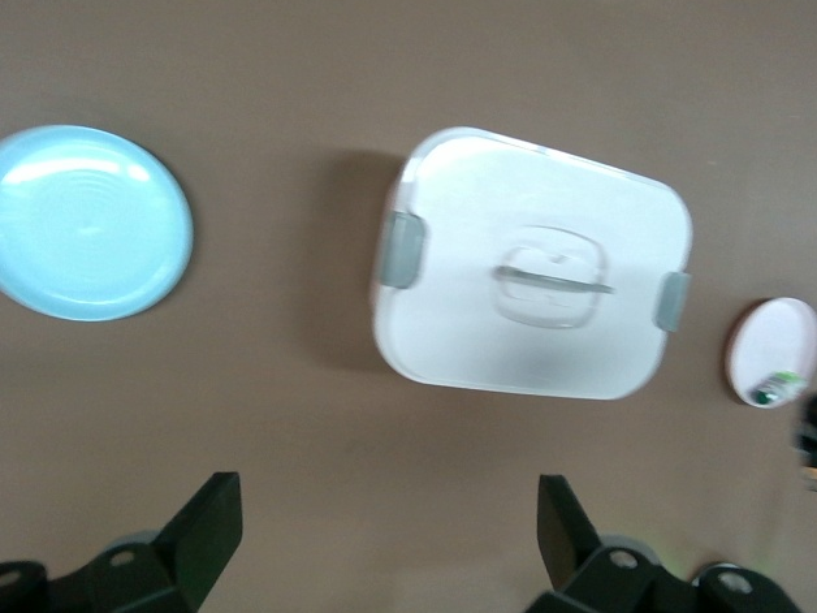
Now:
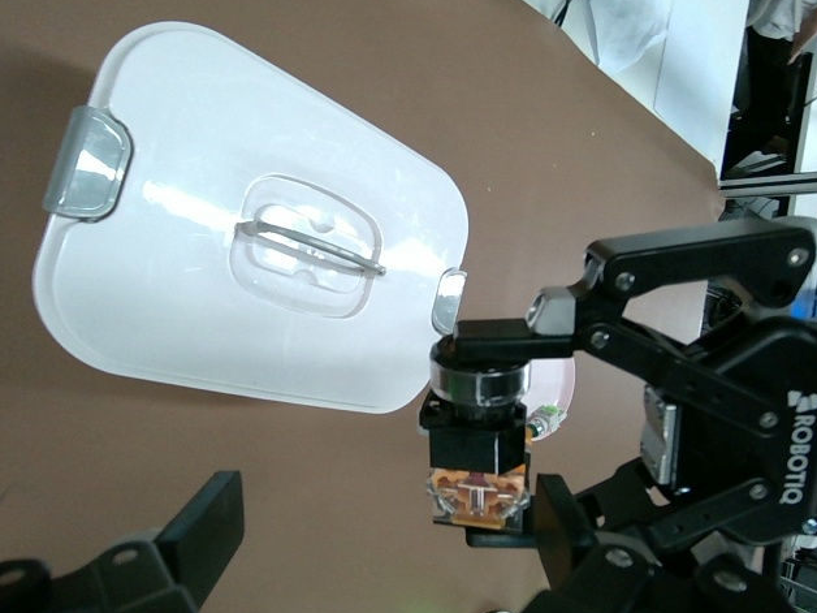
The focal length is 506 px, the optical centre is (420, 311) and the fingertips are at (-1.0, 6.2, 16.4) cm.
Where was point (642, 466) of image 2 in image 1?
out of view
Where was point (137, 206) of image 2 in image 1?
[432, 271]
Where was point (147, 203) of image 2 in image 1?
[438, 268]
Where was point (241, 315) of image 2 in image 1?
[501, 335]
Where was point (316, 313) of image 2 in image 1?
[555, 326]
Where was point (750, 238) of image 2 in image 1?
out of view
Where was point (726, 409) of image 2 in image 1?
out of view
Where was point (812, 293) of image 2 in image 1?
out of view
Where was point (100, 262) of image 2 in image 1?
[413, 312]
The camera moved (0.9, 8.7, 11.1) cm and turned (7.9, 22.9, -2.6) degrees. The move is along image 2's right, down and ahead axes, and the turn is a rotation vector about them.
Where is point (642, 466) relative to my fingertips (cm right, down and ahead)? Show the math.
Match in image 1: out of view, so can't triangulate
Depth by eye ≈ 25.4 cm
Right of the camera = (x − centre x) × depth / focal length = (642 − 420) × 25.4 / 506 = 11.1 cm
Down from the camera = (y − centre y) × depth / focal length = (466 − 311) × 25.4 / 506 = 7.8 cm
Offset = (right, down, depth) − fingertips = (11.1, 7.8, 25.4) − (-1.0, 6.2, 16.4) = (12.1, 1.6, 9.0) cm
Is that point where the fingertips would close? no
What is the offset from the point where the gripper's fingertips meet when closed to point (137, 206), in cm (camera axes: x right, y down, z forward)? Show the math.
Match in image 1: (432, 271)
Lens distortion: small
Without the rotation = (432, 271) rotated by (-7.9, -22.9, 2.6) degrees = (220, 337)
Parallax in y = 337 − 206 = 131 px
Pixels from centre = 337 − 311 = 26 px
Depth = (focal length × move down − pixels from centre × move ahead) / parallax = (506 × 8.7 − 26 × 11.1) / 131 = (4402.2 − 288.6) / 131 = 4113.6 / 131 = 31.4 cm
Right of the camera ≈ -17.8 cm
Down from the camera ≈ -6.6 cm
Offset = (right, down, depth) − fingertips = (-17.8, -6.6, 31.4) − (-1.0, 6.2, 16.4) = (-16.8, -12.8, 15.0) cm
Is that point where the fingertips would close? no
